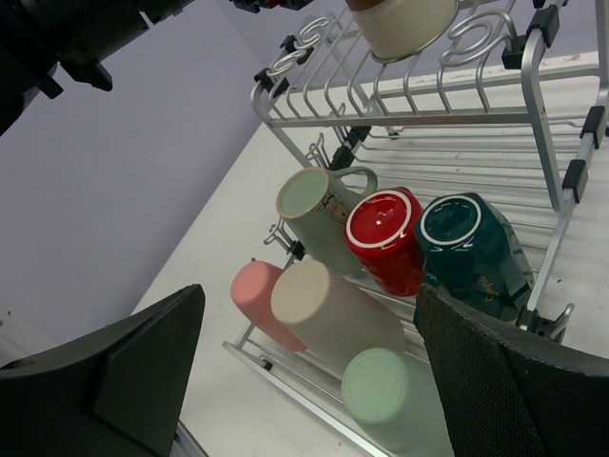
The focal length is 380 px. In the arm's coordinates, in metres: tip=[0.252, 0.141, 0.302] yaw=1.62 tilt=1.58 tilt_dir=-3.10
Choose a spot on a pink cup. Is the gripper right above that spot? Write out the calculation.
Pink cup: at (254, 281)
Spot straight below the gripper: (490, 427)
Gap right in the image ≈ -0.158 m
Gap up in the image ≈ 0.129 m
Image right, in the arm's axes = (cos(yaw), sin(yaw)) = (cos(1.62), sin(1.62)) = (-0.049, 0.999)
Image up, in the arm's axes = (-sin(yaw), cos(yaw)) = (-0.999, -0.049)
Move = gap right × image right + gap up × image up = -0.158 × (-0.049, 0.999) + 0.129 × (-0.999, -0.049) = (-0.121, -0.164) m
Target = tip + move = (0.252, 0.141) + (-0.121, -0.164) = (0.131, -0.023) m
Length of the move = √((-0.121)² + (-0.164)²) = 0.204 m
Lined up (within 0.02 m)? 0.204 ≥ 0.02, so no
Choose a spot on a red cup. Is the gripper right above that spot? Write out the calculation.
Red cup: at (379, 230)
Spot straight below the gripper: (490, 427)
Gap right in the image ≈ -0.027 m
Gap up in the image ≈ 0.150 m
Image right, in the arm's axes = (cos(yaw), sin(yaw)) = (cos(1.62), sin(1.62)) = (-0.049, 0.999)
Image up, in the arm's axes = (-sin(yaw), cos(yaw)) = (-0.999, -0.049)
Move = gap right × image right + gap up × image up = -0.027 × (-0.049, 0.999) + 0.150 × (-0.999, -0.049) = (-0.149, -0.034) m
Target = tip + move = (0.252, 0.141) + (-0.149, -0.034) = (0.103, 0.107) m
Length of the move = √((-0.149)² + (-0.034)²) = 0.153 m
Lined up (within 0.02 m)? 0.153 ≥ 0.02, so no
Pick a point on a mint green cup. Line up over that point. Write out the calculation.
Mint green cup: at (316, 204)
Spot straight below the gripper: (490, 427)
Gap right in the image ≈ -0.082 m
Gap up in the image ≈ 0.197 m
Image right, in the arm's axes = (cos(yaw), sin(yaw)) = (cos(1.62), sin(1.62)) = (-0.049, 0.999)
Image up, in the arm's axes = (-sin(yaw), cos(yaw)) = (-0.999, -0.049)
Move = gap right × image right + gap up × image up = -0.082 × (-0.049, 0.999) + 0.197 × (-0.999, -0.049) = (-0.193, -0.092) m
Target = tip + move = (0.252, 0.141) + (-0.193, -0.092) = (0.059, 0.049) m
Length of the move = √((-0.193)² + (-0.092)²) = 0.214 m
Lined up before the move (within 0.02 m)? 0.214 ≥ 0.02, so no
